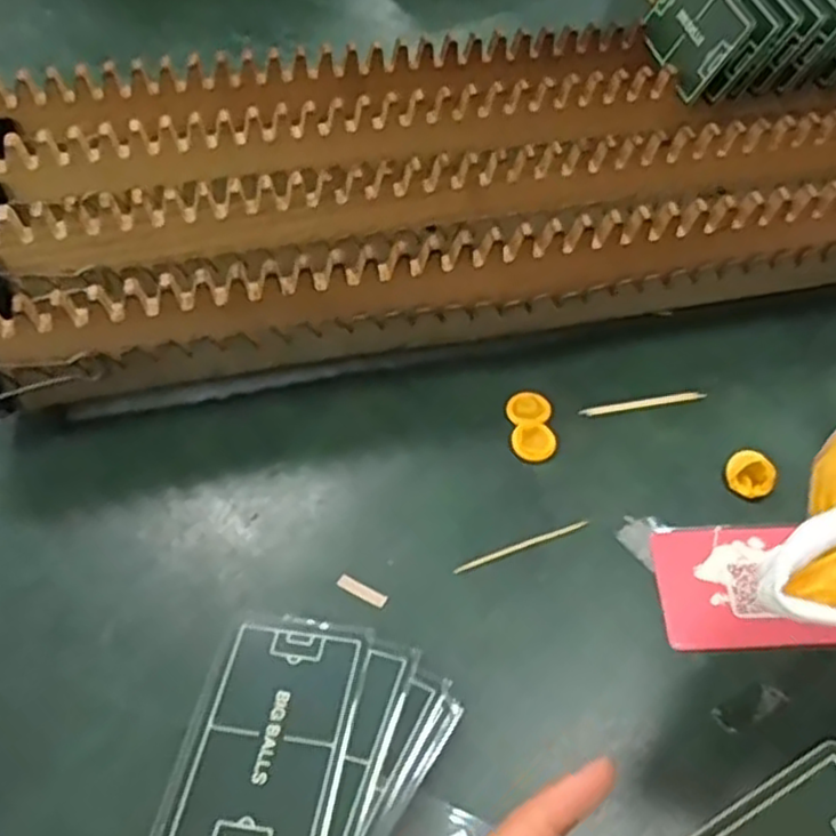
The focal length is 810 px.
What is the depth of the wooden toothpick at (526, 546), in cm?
35.4
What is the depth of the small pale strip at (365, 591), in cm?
33.7
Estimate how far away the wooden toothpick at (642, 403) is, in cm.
40.8
